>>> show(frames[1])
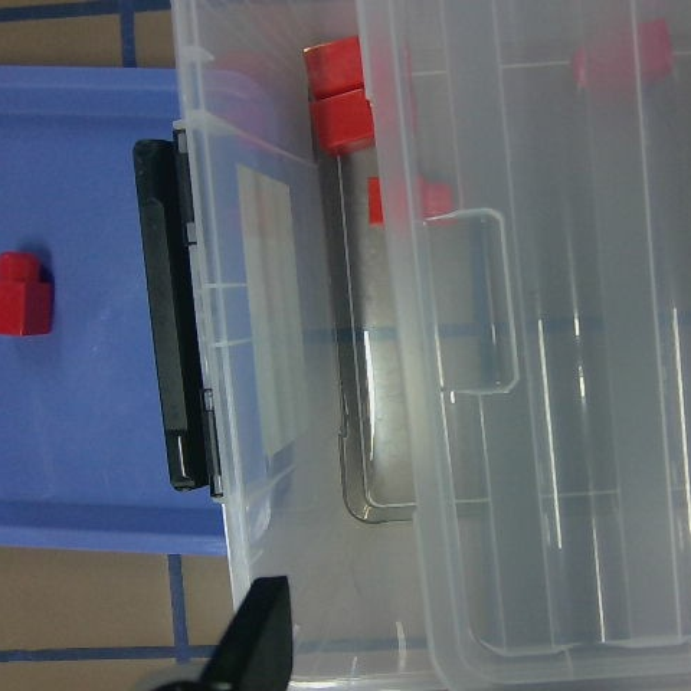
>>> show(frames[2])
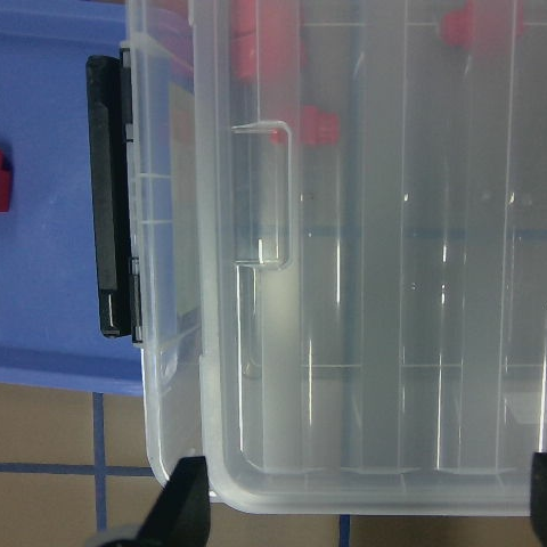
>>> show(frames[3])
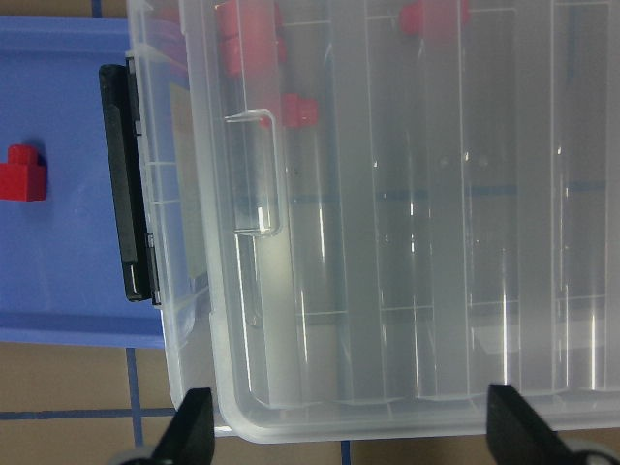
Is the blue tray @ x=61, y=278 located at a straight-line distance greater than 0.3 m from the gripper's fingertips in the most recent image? Yes.
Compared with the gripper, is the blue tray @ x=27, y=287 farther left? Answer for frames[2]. Yes.
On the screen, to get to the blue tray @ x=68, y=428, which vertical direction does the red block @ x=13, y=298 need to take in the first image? down
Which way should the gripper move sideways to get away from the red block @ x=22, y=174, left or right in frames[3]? right
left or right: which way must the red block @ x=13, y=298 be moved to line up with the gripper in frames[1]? right
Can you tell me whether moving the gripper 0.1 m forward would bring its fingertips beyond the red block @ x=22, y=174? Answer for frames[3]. No.
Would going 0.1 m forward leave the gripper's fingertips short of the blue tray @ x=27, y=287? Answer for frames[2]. Yes.
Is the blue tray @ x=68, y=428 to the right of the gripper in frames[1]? No.
